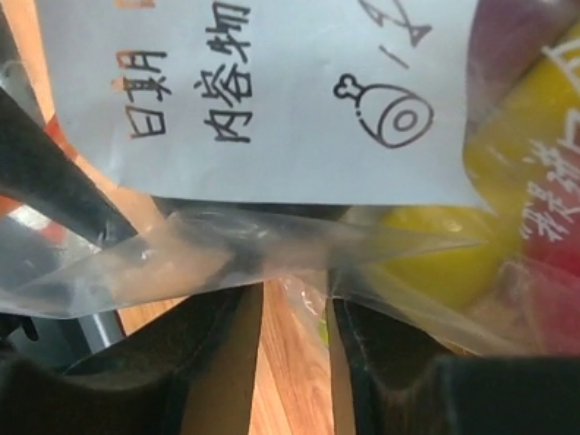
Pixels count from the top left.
Is the white label less than 170 mm from the gripper's fingertips? Answer: yes
